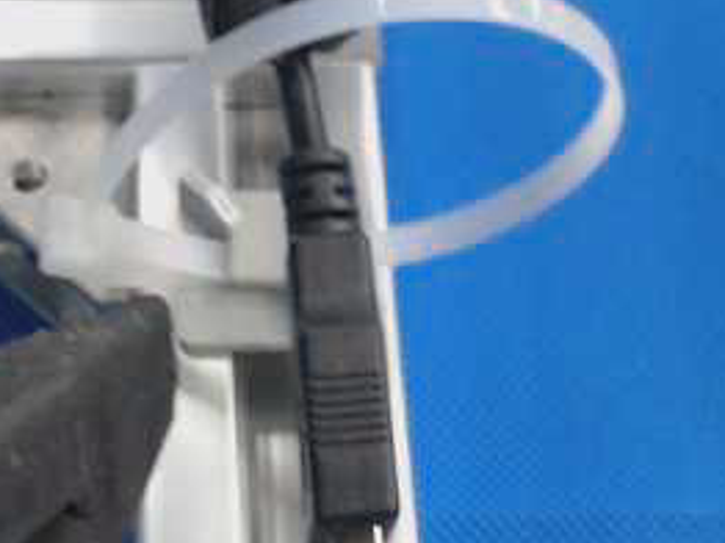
Please compare the spot at pixel (491, 95) and the spot at pixel (322, 447) and say which is nearer to the camera. Return JSON.
Answer: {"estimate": "spot at pixel (322, 447)"}
Please compare the spot at pixel (9, 167) and the spot at pixel (499, 67) and say which is nearer to the camera. Return JSON.
Answer: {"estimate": "spot at pixel (9, 167)"}
Please compare the spot at pixel (81, 92) and the spot at pixel (640, 117) and say which is nearer to the camera. Return JSON.
Answer: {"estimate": "spot at pixel (81, 92)"}
